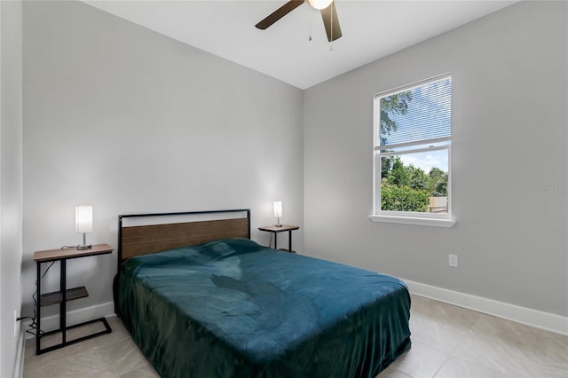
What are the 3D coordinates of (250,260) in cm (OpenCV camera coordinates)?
(-31, 68, 256)

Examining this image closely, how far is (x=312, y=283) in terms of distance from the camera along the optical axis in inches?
75.2

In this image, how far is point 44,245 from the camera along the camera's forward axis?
2152 mm

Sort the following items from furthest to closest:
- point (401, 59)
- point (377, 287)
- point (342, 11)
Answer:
point (401, 59) > point (342, 11) > point (377, 287)

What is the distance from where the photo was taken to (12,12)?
1.55 meters

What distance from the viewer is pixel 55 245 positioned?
7.21 ft

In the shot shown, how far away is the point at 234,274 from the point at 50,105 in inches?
79.7

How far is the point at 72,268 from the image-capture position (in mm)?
2268

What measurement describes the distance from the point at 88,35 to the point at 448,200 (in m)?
3.74

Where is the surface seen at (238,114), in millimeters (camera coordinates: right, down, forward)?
(-585, -949, 3467)

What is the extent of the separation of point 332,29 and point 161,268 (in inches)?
92.1

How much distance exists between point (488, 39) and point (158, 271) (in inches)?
141

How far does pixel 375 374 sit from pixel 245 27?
3.07 metres

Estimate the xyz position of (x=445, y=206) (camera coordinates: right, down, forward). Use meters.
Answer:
(1.68, 0.18, 2.83)

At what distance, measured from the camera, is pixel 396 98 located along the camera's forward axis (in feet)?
10.8

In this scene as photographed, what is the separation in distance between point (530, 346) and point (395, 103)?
259 centimetres

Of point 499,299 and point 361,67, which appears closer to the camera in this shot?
point 499,299

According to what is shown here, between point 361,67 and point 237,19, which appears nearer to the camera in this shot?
point 237,19

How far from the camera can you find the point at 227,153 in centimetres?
335

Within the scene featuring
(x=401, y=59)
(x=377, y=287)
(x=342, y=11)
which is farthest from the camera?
(x=401, y=59)

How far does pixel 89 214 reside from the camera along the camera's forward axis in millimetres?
2148

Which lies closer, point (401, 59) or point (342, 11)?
point (342, 11)

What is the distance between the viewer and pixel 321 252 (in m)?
3.99
